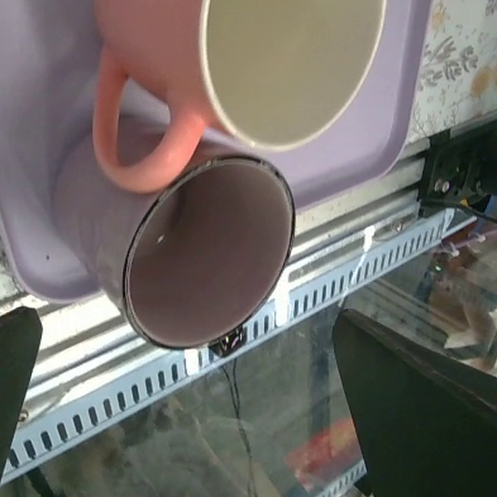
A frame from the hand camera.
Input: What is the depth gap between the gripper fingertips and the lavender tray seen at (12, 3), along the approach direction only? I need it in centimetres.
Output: 12.4 cm.
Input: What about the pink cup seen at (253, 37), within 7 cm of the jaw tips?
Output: no
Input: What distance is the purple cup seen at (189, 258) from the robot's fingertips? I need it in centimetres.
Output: Approximately 11.4 cm.
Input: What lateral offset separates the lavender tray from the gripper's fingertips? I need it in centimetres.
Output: Something like 7.1 cm left.
